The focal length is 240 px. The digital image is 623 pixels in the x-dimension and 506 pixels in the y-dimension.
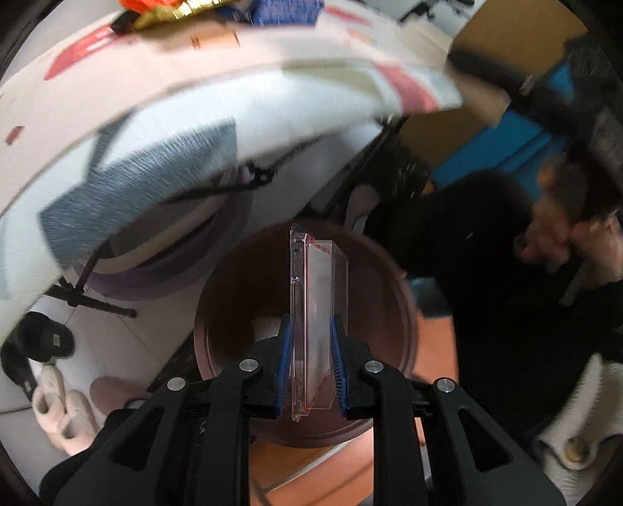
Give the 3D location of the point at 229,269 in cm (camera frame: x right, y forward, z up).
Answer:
(-8.1, 23.2, -1.1)

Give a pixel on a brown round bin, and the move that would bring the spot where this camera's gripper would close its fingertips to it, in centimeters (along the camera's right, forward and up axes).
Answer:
(374, 272), offset (8.4, 17.3, 1.7)

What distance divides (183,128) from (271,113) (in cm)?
4.6

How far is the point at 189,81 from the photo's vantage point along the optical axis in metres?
0.10

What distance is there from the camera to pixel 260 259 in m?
0.25

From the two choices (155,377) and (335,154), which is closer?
(155,377)

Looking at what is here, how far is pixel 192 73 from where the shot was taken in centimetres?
9.8

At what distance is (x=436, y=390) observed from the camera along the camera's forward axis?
2.43 inches

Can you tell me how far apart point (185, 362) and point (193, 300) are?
0.15 m

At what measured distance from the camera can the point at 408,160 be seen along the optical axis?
88.9 centimetres

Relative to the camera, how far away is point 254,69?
11.2cm

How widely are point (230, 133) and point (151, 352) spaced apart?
555 millimetres

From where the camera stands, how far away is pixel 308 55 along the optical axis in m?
0.13

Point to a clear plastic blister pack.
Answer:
[317,323]

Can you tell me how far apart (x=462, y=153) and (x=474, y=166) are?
0.07 meters

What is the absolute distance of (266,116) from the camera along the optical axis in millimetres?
106

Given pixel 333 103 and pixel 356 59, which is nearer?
pixel 333 103

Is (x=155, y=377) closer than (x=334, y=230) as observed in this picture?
No

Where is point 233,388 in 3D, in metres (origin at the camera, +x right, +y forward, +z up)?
(-0.024, 0.064, -0.040)
